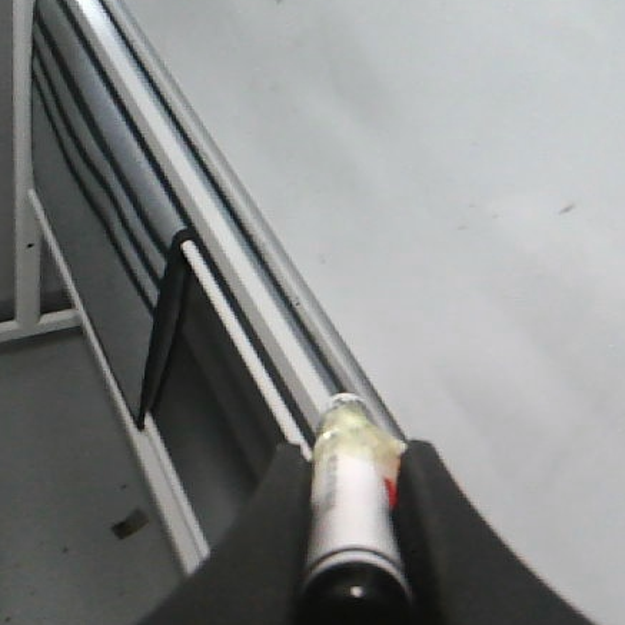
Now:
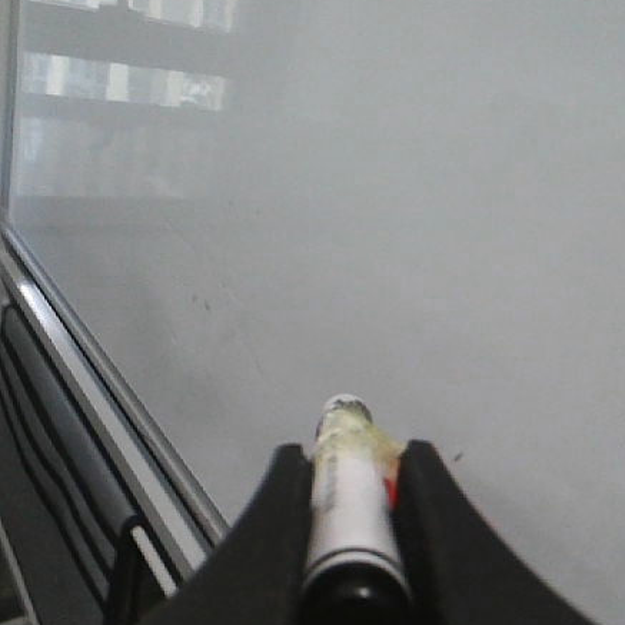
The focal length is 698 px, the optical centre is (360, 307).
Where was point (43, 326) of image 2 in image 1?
[85, 14]
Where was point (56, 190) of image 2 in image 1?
out of view
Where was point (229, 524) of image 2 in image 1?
[288, 251]
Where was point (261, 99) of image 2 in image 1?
out of view
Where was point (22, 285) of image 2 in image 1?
out of view
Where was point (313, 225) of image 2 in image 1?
out of view
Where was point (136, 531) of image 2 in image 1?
[187, 245]
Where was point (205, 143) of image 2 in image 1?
out of view
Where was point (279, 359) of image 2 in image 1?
[365, 74]
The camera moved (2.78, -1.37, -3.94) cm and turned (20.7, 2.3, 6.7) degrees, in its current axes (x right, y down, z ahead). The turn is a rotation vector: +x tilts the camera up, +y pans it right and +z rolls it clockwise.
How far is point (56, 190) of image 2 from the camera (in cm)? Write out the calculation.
Match in image 1: out of view, so can't triangulate
Estimated depth: about 65.3 cm
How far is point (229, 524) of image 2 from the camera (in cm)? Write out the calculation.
Match in image 1: (288, 251)
Lens distortion: small
With the camera's turn undone = (288, 251) rotated by (-20.7, -2.3, -6.7) degrees = (265, 520)
Shift in x = 265 - 229 = 36 px
Pixels from centre = 265 - 360 = -95 px
Depth = (focal length * move right - pixels from centre * move ahead) / shift = (698 * 2.78 - (-95) * (-3.94)) / 36 = (1940.44 - 374.3) / 36 = 1566.14 / 36 = 43.5 cm
